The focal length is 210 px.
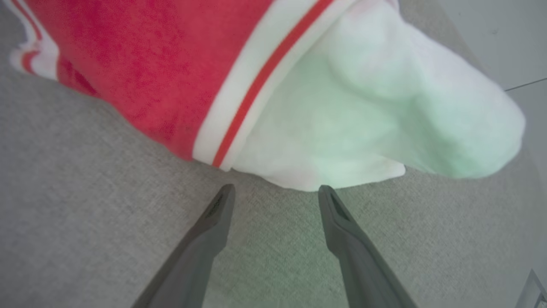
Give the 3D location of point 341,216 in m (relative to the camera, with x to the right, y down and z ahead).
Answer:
(0.028, 0.025, 0.083)

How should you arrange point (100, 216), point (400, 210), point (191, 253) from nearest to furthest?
point (191, 253) < point (100, 216) < point (400, 210)

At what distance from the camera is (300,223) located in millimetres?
136

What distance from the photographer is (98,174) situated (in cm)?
10.4

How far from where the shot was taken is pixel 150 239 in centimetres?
11.2

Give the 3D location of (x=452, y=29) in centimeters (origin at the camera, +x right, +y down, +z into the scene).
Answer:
(19.2, -13.2, 21.3)

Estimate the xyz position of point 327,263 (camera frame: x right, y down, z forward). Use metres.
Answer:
(0.038, 0.075, 0.144)

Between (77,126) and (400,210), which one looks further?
(400,210)

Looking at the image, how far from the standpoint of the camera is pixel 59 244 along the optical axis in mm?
102

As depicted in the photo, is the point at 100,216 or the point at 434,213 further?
the point at 434,213

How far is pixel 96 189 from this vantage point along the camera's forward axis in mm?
105

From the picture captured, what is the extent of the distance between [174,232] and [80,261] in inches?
1.88

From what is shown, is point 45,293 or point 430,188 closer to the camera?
point 45,293

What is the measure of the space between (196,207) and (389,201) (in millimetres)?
141

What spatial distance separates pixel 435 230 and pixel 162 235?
0.217 meters

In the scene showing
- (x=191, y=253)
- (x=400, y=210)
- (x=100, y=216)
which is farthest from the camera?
(x=400, y=210)

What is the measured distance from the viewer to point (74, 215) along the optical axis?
0.103 meters

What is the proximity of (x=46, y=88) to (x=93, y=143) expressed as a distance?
0.034m

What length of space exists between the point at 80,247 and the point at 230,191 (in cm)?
8.4

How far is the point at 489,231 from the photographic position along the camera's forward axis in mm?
219

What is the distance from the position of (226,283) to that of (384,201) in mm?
126

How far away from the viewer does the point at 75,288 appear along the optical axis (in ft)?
0.344

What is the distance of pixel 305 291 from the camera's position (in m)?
0.139
